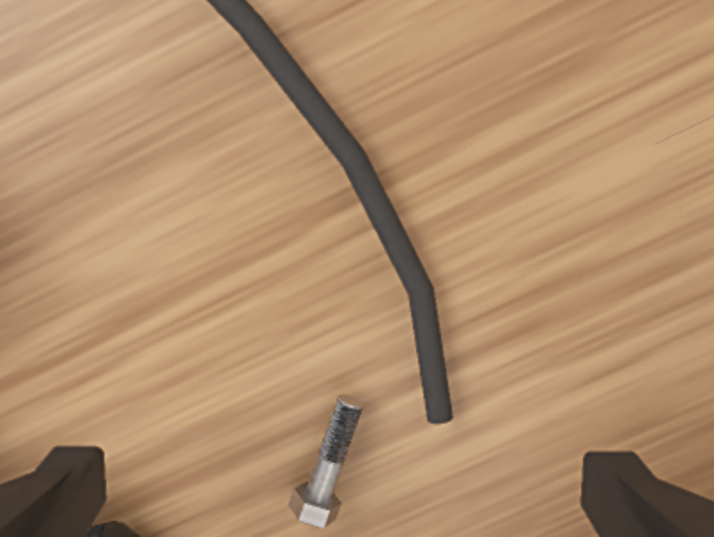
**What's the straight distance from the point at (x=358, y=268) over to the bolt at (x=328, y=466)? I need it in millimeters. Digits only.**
42

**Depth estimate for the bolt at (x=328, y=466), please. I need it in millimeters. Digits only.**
163

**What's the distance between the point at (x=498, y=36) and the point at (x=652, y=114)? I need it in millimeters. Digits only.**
35

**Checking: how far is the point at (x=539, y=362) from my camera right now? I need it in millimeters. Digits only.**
167

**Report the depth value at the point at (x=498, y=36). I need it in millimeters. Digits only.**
153

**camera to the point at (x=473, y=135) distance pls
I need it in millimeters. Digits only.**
157

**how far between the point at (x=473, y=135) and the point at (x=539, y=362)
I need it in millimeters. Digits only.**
50

